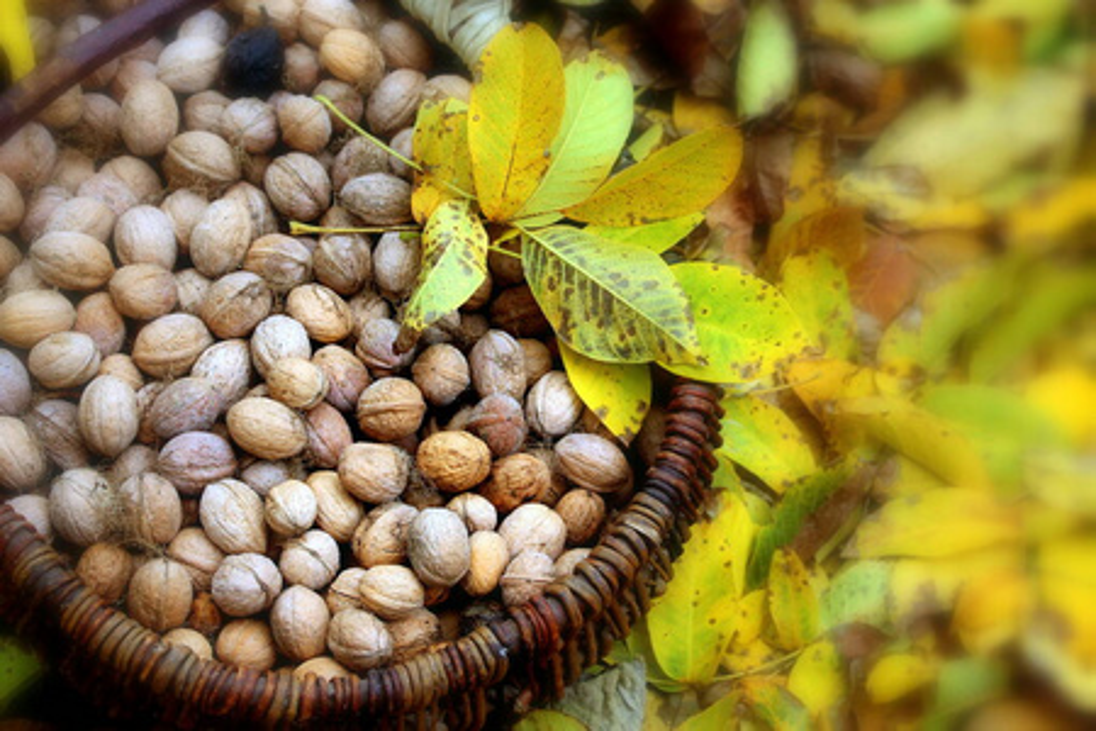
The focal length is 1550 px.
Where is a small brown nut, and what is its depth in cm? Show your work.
Position in the image: (300, 622)
Edges: (295, 588), (303, 659)
Size in the image = √((303 − 295)² + (659 − 588)²) = 71 px
True size ≈ 3.7 cm
Depth = focal length × true size / size in the image = 1550 × 3.7 / 71 = 80.8 cm
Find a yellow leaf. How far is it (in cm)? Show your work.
Position in the image: (515, 118)
Edges: (498, 220), (527, 25)
Size in the image = √((527 − 498)² + (220 − 25)²) = 197 px
True size ≈ 10.5 cm
Depth = focal length × true size / size in the image = 1550 × 10.5 / 197 = 82.6 cm
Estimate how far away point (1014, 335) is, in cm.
88.7
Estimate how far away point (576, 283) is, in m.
0.844
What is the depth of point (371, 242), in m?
0.903
